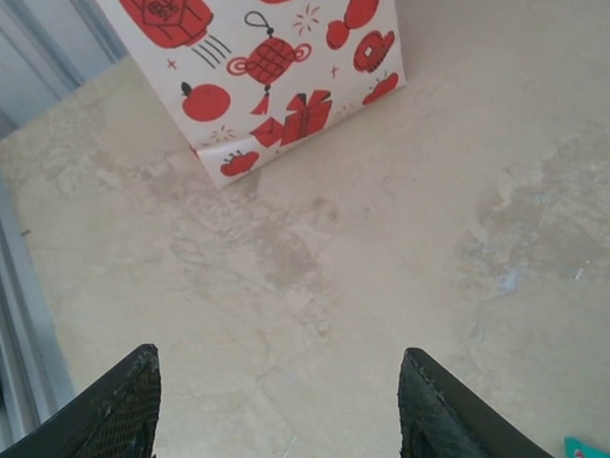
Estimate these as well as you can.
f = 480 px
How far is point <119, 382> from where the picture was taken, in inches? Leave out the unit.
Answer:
3
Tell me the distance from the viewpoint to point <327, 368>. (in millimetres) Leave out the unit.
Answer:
334
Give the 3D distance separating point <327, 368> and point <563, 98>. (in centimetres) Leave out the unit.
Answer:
30
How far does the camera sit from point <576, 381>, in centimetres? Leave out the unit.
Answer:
29
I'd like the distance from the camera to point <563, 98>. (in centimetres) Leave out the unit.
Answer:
41
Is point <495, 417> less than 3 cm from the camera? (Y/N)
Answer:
N
